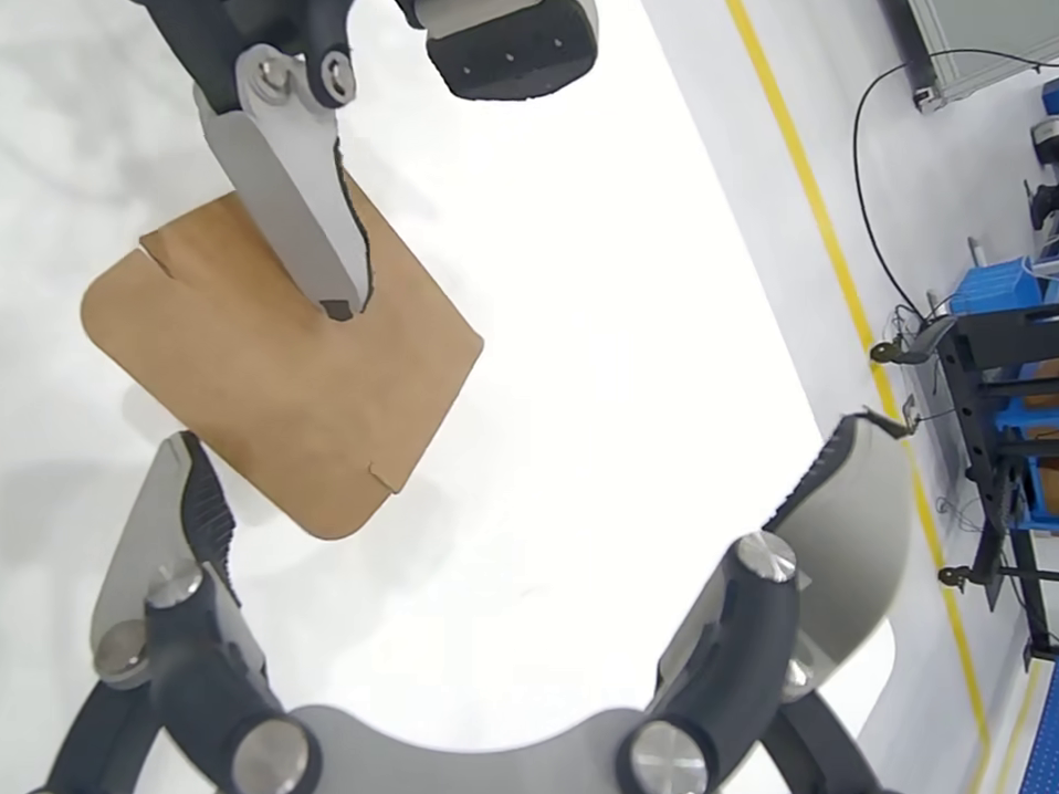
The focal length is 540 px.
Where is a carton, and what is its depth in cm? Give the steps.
Location: (247, 389)
Opposite edges: (179, 218), (420, 458)
Size in the image = sqrt((420 - 179)**2 + (458 - 218)**2) = 340 px
True size ~ 8.6 cm
Distance = focal length * true size / size in the image = 540 * 8.6 / 340 = 13.7 cm
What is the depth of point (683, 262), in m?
0.366
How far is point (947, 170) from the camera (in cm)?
245.3
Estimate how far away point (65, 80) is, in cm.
20.3
